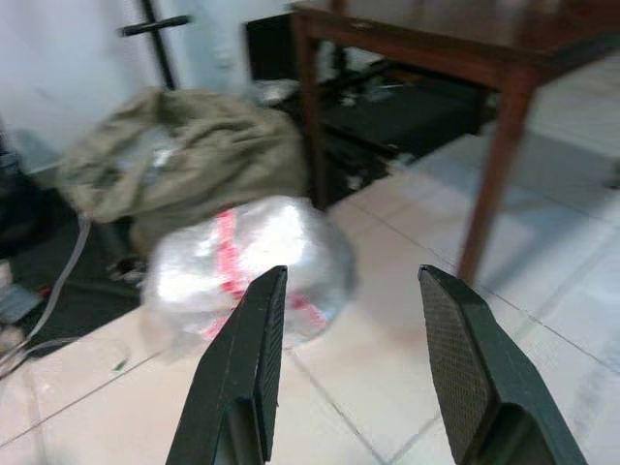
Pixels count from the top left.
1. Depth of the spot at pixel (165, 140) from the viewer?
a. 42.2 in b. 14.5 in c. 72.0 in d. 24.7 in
a. 42.2 in
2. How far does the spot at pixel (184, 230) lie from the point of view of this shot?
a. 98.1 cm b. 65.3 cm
a. 98.1 cm
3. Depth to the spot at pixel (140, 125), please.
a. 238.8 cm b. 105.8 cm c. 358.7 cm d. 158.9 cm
b. 105.8 cm
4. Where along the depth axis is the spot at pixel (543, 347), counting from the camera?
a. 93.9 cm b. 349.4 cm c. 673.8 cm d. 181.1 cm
a. 93.9 cm
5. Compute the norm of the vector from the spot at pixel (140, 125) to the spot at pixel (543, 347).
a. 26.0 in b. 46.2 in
b. 46.2 in
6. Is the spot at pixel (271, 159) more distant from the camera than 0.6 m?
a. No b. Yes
b. Yes
